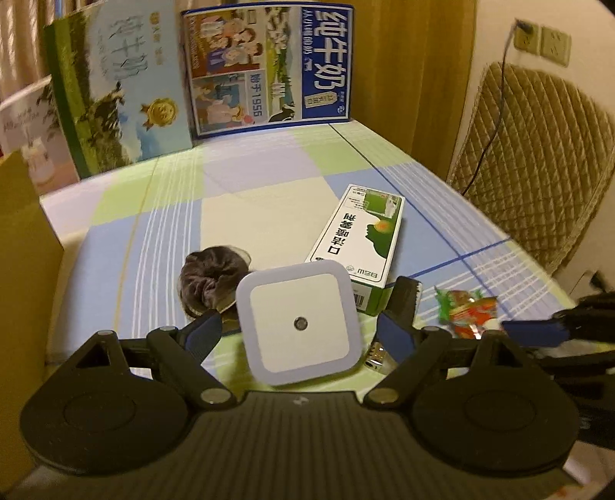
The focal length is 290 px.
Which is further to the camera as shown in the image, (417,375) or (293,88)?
(293,88)

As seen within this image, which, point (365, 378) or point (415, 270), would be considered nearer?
point (365, 378)

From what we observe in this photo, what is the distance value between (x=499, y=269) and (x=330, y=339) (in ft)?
0.625

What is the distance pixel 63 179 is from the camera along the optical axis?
1.114 feet

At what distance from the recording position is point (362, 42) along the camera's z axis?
0.492m

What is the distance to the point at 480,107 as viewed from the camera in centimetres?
58.1

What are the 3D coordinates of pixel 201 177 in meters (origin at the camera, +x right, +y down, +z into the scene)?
(-0.125, -0.084, 0.343)

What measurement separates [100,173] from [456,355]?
494 millimetres

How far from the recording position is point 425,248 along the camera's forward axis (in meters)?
0.247

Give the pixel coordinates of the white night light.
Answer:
(300, 325)

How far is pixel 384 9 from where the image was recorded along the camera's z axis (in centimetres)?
44.9

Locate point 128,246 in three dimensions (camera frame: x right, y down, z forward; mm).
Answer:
(-171, 2, 248)

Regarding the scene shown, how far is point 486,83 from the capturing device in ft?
1.757

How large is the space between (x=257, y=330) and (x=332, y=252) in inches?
3.14

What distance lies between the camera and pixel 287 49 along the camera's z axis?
0.383 metres

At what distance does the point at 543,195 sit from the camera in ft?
1.567

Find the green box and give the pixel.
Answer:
[359, 240]

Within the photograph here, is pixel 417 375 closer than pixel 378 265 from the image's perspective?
Yes

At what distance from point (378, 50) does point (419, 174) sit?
375 mm
